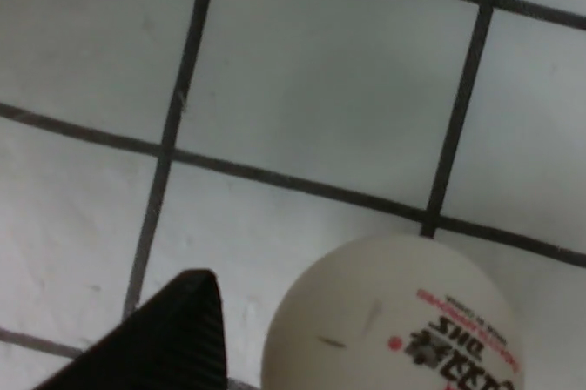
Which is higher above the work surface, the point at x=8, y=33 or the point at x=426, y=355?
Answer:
the point at x=426, y=355
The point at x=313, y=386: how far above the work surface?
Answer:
3.6 centimeters
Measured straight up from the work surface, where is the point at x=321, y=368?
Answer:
3.6 centimeters
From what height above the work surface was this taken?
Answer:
14.6 centimeters
